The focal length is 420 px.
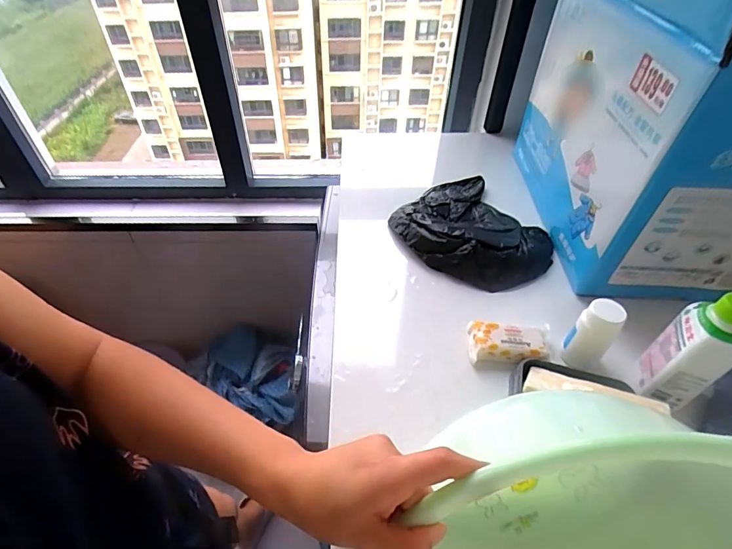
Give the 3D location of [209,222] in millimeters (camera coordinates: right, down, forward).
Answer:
(-419, -138, 1084)

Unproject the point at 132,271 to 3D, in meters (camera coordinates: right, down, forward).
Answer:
(-0.704, -0.009, 1.208)

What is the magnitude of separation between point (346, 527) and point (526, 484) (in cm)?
22.6

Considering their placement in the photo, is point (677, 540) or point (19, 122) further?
point (19, 122)

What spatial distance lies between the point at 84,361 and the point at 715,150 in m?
0.609

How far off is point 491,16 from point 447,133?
227 mm

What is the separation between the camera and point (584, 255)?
585 mm

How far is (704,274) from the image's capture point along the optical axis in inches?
22.15

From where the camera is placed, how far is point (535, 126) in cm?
75.5

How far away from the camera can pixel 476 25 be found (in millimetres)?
854

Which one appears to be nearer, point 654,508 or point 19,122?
point 654,508

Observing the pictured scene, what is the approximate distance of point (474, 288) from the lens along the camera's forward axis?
0.611 metres

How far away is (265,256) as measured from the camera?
1.143 metres

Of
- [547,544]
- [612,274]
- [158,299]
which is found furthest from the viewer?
[158,299]

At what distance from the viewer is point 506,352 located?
520 mm

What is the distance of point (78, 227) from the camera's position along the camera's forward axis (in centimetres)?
107.7

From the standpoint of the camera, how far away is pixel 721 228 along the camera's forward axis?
1.678 feet

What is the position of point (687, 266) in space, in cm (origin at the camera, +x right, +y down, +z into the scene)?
(39.9, -0.9, 55.5)

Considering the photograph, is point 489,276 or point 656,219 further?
point 489,276

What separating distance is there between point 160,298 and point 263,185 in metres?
0.521

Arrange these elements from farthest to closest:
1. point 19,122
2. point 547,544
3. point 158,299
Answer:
point 158,299, point 19,122, point 547,544

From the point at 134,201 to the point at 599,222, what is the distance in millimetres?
1072

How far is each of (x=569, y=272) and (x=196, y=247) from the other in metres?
0.911
